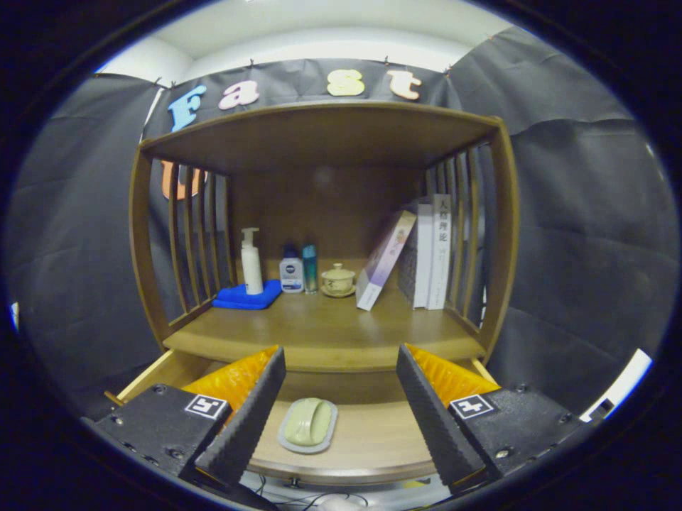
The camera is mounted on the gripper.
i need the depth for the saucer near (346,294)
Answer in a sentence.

The distance between the lens and the saucer near (346,294) is 54.5 centimeters.

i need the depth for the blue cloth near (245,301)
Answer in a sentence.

The distance between the lens and the blue cloth near (245,301) is 47.8 centimeters.

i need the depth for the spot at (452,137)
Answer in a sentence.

The distance between the lens and the spot at (452,137) is 30.0 centimeters.

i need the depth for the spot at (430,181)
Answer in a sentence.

The distance between the lens and the spot at (430,181) is 51.6 centimeters.

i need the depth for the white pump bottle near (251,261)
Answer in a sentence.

The distance between the lens and the white pump bottle near (251,261) is 53.2 centimeters.

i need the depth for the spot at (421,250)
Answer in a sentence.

The distance between the lens and the spot at (421,250) is 42.9 centimeters.

